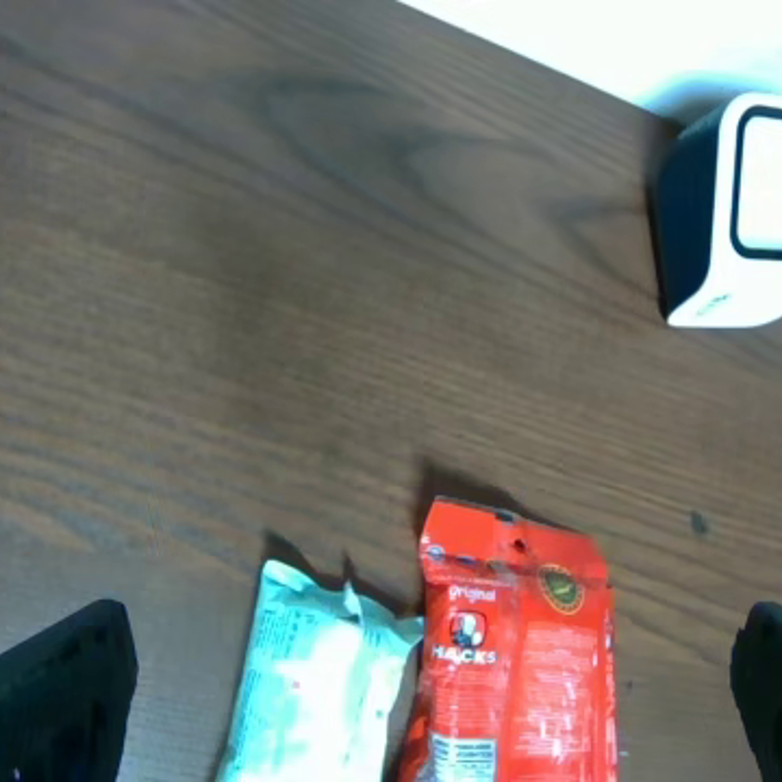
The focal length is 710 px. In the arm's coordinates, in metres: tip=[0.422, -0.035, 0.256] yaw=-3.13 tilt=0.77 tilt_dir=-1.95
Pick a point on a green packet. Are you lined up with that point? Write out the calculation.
Green packet: at (329, 641)
Where the gripper would land if lowered straight down: (230, 586)
Offset right in the picture ≈ 0.042 m
Offset up in the picture ≈ -0.023 m
Picture right, in the arm's axes = (cos(yaw), sin(yaw)) = (cos(-3.13), sin(-3.13)) = (-1.000, -0.012)
Picture up, in the arm's axes = (-sin(yaw), cos(yaw)) = (0.012, -1.000)
Move = offset right × picture right + offset up × picture up = 0.042 × (-1.000, -0.012) + (-0.023) × (0.012, -1.000) = (-0.042, 0.022) m
Target = tip + move = (0.422, -0.035) + (-0.042, 0.022) = (0.380, -0.013) m
Distance to move = √((-0.042)² + 0.022²) = 0.047 m
Lined up (within 0.02 m)? 0.047 ≥ 0.02, so no
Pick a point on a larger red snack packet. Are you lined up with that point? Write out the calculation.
Larger red snack packet: at (513, 720)
Where the gripper would land if lowered straight down: (230, 586)
Offset right in the picture ≈ 0.130 m
Offset up in the picture ≈ -0.061 m
Picture right, in the arm's axes = (cos(yaw), sin(yaw)) = (cos(-3.13), sin(-3.13)) = (-1.000, -0.012)
Picture up, in the arm's axes = (-sin(yaw), cos(yaw)) = (0.012, -1.000)
Move = offset right × picture right + offset up × picture up = 0.130 × (-1.000, -0.012) + (-0.061) × (0.012, -1.000) = (-0.131, 0.059) m
Target = tip + move = (0.422, -0.035) + (-0.131, 0.059) = (0.291, 0.024) m
Distance to move = √((-0.131)² + 0.059²) = 0.144 m
Lined up (within 0.02 m)? 0.144 ≥ 0.02, so no
